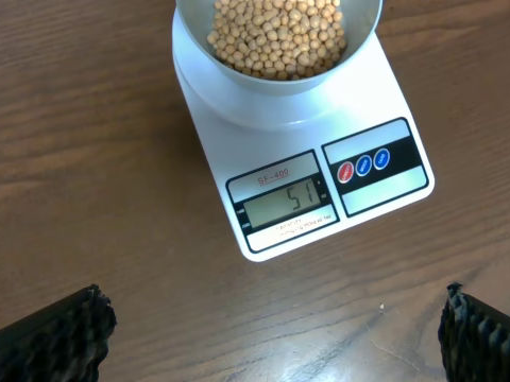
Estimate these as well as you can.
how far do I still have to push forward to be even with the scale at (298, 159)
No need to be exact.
6 inches
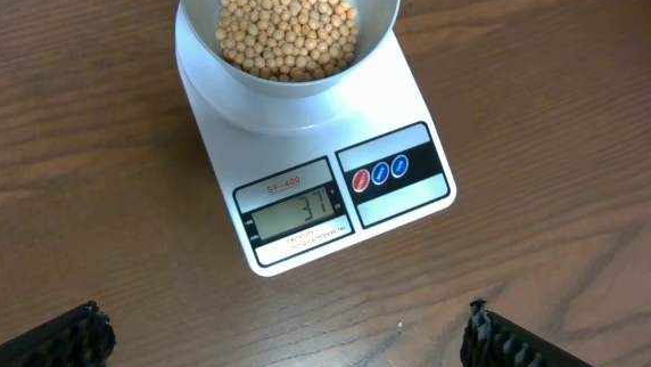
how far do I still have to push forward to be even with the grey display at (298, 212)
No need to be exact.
6 inches
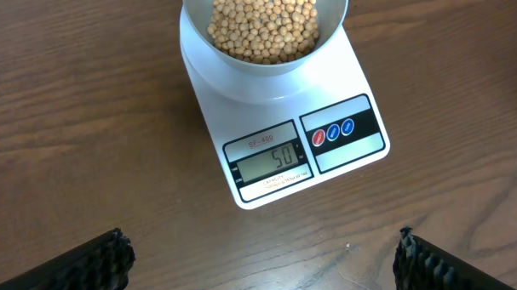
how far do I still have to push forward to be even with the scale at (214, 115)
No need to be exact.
6 inches
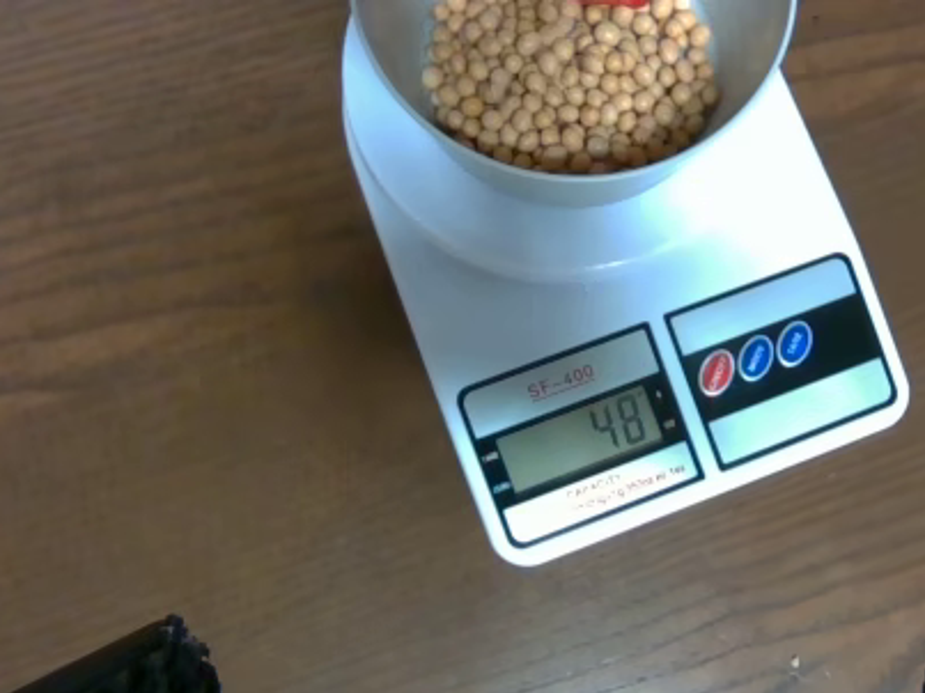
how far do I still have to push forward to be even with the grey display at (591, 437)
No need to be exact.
6 inches
